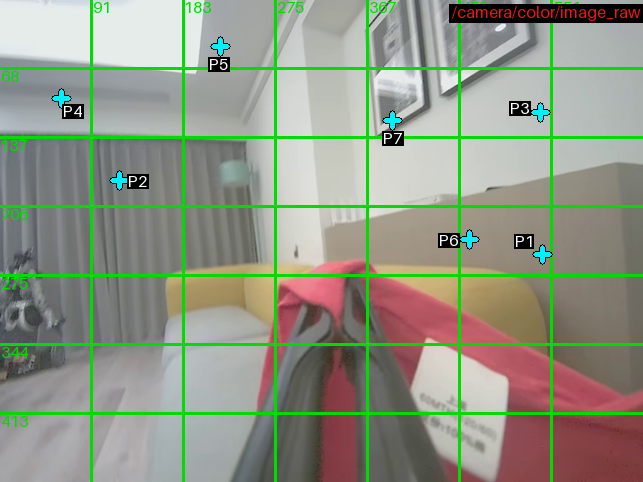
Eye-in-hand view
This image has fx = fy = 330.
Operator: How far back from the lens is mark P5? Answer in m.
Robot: 2.63
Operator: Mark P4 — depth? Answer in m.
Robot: 3.16
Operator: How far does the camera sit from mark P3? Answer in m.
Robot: 1.05
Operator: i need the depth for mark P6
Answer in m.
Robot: 1.01
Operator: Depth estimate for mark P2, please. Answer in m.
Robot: 3.38
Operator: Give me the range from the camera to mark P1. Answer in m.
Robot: 0.79
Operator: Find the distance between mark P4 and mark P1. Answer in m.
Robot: 4.08
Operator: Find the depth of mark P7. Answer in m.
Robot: 1.73
